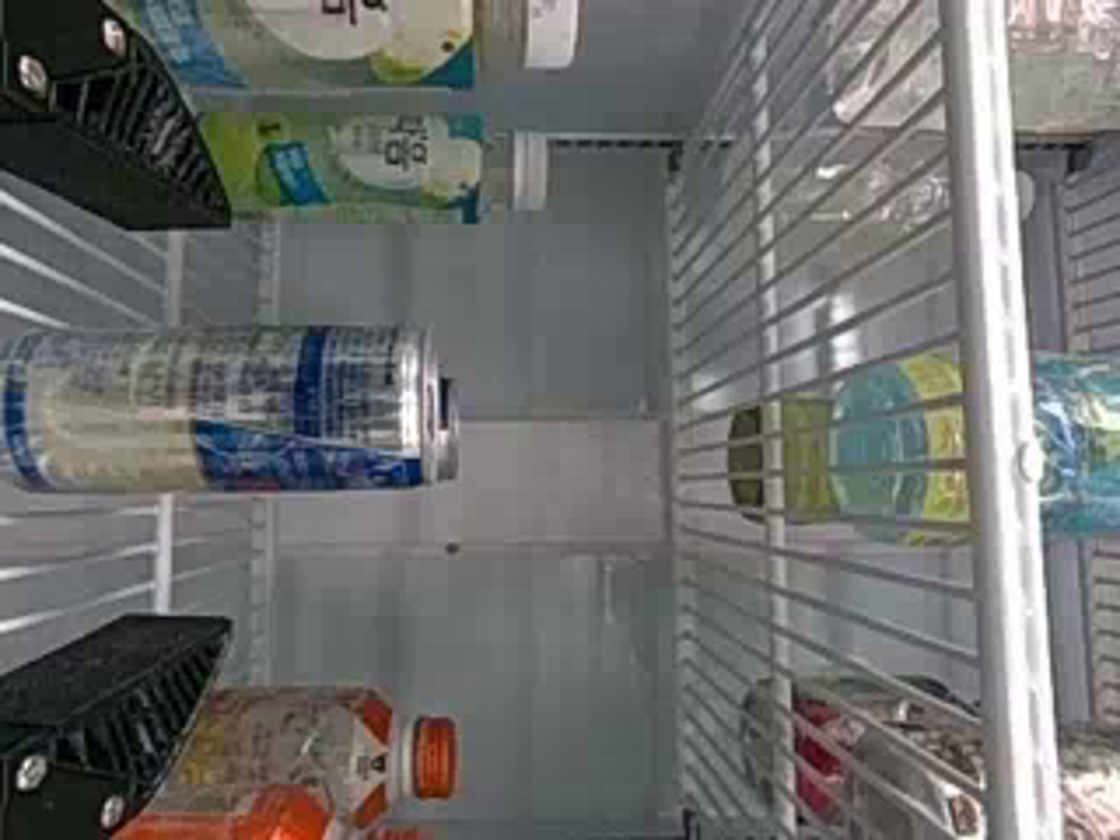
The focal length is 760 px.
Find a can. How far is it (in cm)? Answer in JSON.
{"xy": [225, 411], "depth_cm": 22.5}
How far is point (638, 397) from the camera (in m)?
0.530
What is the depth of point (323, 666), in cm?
51.9
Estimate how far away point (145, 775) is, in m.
0.139
